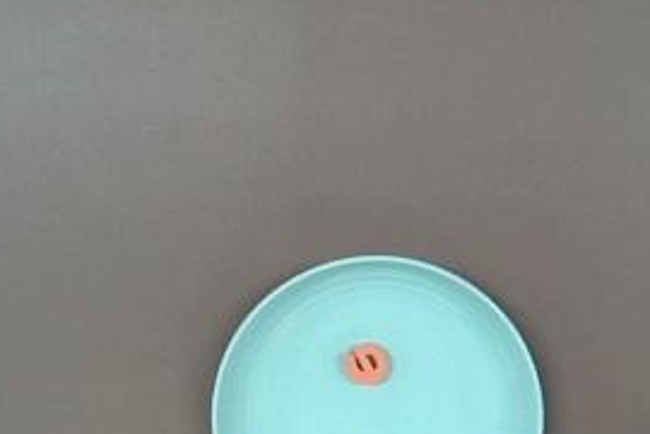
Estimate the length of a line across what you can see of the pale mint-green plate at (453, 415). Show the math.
Real size ~ 19.8 cm
Opposite edges: (213, 417), (542, 417)
Size in the image = 542 - 213 = 329 px
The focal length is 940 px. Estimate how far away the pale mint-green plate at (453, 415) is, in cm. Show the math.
Depth = focal length * real size / size in the image = 940 * 19.8 / 329 = 56.6 cm
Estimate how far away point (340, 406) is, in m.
0.576
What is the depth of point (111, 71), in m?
0.560
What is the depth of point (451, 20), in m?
0.549
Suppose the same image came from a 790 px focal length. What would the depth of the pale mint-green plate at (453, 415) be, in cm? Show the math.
Depth = focal length * real size / size in the image = 790 * 19.8 / 329 = 47.5 cm
